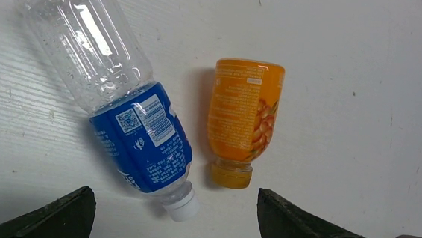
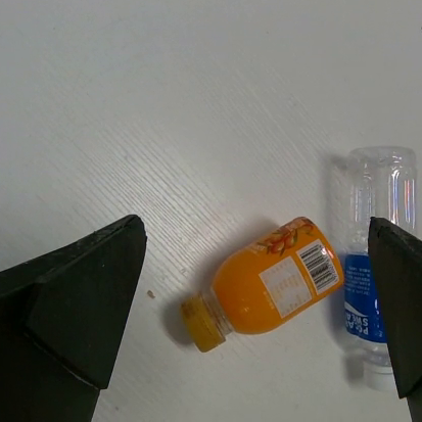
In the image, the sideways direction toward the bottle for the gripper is right.
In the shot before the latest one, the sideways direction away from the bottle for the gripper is right.
